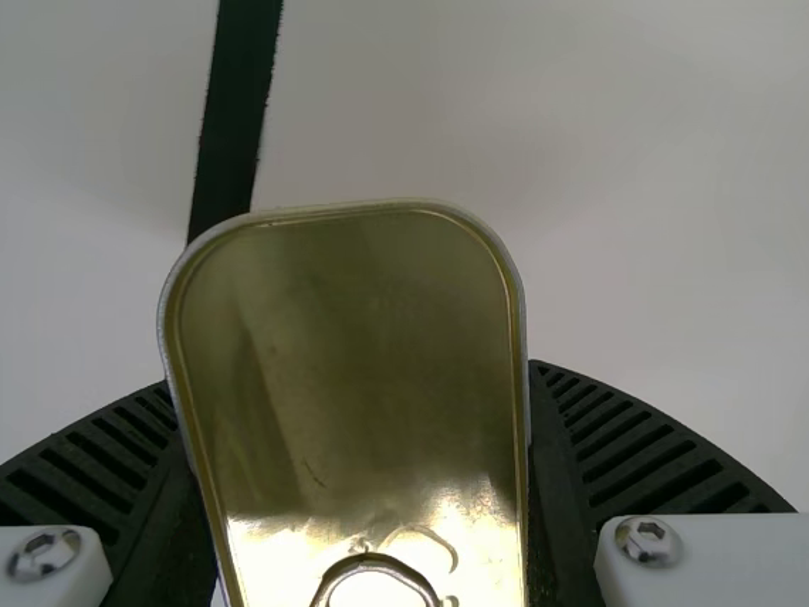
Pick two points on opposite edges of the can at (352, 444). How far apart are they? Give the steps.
Real size: about 5.5 cm
Endpoints: (188, 451), (527, 437)
Apparent size = sqrt((527 - 188)^2 + (451 - 437)^2) = 339 px
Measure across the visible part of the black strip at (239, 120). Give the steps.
Real size: about 1.8 cm
Endpoints: (204, 116), (262, 124)
Apparent size = sqrt((262 - 204)^2 + (124 - 116)^2) = 59 px
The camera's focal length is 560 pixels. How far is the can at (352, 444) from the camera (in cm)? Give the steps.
Depth = focal length * real size / apparent size = 560 * 5.5 / 339 = 9.1 cm
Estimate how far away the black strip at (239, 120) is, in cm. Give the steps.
Depth = focal length * real size / apparent size = 560 * 1.8 / 59 = 17.1 cm
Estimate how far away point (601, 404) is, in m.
0.099
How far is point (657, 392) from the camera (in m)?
0.215
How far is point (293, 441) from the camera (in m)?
0.090
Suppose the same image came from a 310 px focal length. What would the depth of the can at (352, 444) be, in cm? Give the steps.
Depth = focal length * real size / apparent size = 310 * 5.5 / 339 = 5.0 cm
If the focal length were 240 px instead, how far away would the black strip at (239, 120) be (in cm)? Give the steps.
Depth = focal length * real size / apparent size = 240 * 1.8 / 59 = 7.3 cm
